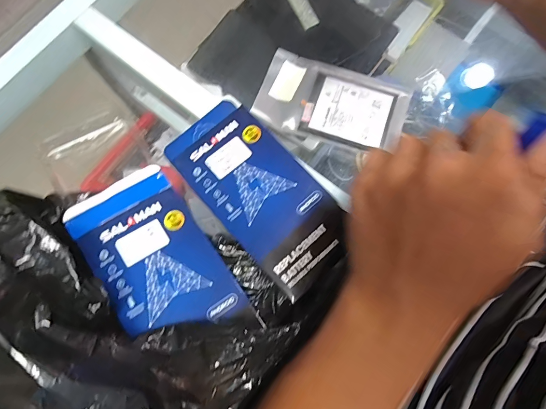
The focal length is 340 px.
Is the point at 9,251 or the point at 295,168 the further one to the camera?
the point at 295,168

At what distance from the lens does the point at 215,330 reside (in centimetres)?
24.0

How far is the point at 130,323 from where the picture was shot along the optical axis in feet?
0.82

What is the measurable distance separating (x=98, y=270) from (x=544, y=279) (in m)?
0.34

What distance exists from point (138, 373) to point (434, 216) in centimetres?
19.4

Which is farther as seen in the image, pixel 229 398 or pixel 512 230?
pixel 229 398

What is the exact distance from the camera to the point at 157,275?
26.1cm

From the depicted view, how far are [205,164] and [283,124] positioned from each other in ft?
0.27

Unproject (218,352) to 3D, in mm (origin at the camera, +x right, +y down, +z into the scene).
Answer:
(-37, 101, 229)

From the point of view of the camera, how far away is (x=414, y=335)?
163 millimetres

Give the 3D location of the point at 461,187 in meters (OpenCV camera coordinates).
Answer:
(0.083, -0.008, 0.148)

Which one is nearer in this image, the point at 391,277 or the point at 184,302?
the point at 391,277

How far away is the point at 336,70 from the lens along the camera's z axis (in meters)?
0.33

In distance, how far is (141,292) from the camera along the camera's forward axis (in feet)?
0.84

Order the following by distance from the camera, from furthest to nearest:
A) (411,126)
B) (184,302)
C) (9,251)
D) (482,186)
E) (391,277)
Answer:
(411,126)
(184,302)
(9,251)
(391,277)
(482,186)

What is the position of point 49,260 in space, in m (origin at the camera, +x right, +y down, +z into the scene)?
(-0.132, 0.033, 0.200)

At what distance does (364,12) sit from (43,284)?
57.0 centimetres

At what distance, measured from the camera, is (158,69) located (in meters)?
0.34

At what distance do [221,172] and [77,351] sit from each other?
164 millimetres

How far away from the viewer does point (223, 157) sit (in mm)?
296

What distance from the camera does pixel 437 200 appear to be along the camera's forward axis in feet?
0.50

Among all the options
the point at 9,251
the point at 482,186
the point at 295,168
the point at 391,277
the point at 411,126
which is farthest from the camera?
the point at 411,126

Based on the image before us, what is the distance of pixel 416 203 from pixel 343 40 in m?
0.48
